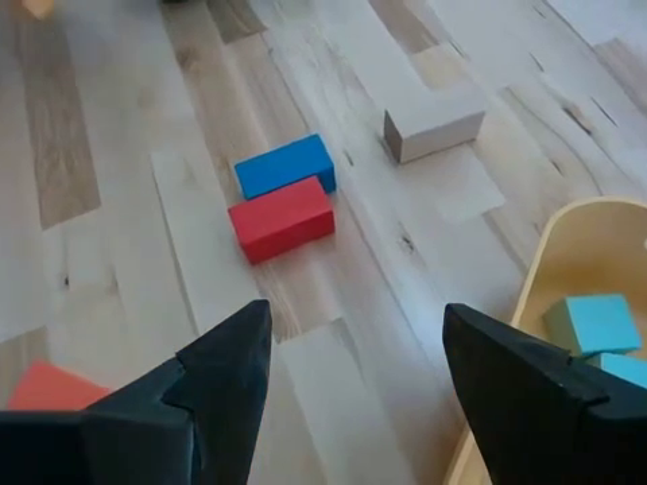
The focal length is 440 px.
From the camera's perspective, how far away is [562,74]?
330mm

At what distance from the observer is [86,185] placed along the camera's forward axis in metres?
0.326

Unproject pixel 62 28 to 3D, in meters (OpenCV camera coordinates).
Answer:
(-0.246, -0.202, 0.406)

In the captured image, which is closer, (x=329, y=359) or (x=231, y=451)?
(x=231, y=451)

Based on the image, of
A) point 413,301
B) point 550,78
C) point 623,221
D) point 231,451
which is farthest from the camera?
point 550,78

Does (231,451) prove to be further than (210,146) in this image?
No

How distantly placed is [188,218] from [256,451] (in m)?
0.159

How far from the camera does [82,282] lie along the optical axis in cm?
29.1

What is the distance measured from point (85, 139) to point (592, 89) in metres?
0.391

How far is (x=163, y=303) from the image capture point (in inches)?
11.04

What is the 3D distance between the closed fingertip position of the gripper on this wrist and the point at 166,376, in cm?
5.4

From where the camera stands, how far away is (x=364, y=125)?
32.6 centimetres

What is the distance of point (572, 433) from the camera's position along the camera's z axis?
60 millimetres

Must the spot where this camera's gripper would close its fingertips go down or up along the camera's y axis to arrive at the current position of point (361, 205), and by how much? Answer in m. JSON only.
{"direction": "up", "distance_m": 0.044}

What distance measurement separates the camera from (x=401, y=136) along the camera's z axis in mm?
286

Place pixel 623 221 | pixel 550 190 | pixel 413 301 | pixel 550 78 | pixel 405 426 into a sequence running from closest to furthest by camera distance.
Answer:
pixel 623 221 → pixel 405 426 → pixel 413 301 → pixel 550 190 → pixel 550 78

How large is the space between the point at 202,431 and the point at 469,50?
0.365 meters

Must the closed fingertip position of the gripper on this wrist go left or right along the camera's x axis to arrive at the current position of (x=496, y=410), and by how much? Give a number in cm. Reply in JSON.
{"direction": "right", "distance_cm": 2.2}

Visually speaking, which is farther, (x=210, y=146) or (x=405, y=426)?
(x=210, y=146)

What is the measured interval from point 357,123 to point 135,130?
17.6 centimetres

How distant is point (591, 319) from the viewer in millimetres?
221

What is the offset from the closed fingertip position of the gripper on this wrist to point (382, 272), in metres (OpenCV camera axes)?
(0.027, 0.000, 0.167)

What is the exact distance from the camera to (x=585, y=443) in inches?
2.26

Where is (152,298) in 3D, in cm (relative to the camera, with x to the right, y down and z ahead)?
(-11.1, 3.6, 28.2)

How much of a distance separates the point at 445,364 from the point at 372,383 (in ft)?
0.141

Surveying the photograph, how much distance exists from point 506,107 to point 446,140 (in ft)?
0.203

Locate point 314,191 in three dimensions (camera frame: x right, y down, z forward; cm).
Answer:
(-0.5, -3.1, 27.2)
